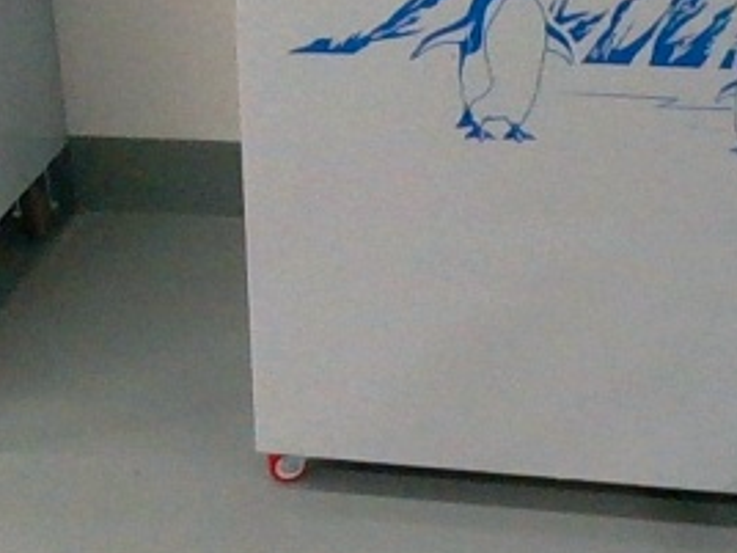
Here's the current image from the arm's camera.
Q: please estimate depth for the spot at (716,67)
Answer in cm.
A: I'd say 70.4cm.
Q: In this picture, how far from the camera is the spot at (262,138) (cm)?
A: Around 76.9cm.
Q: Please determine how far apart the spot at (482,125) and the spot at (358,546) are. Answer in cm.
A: The distance is about 35.1cm.
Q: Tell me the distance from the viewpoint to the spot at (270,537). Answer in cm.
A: It's roughly 87.5cm from the lens.
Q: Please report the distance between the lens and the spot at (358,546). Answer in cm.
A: It's about 87.0cm away.
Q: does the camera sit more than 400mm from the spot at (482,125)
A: yes
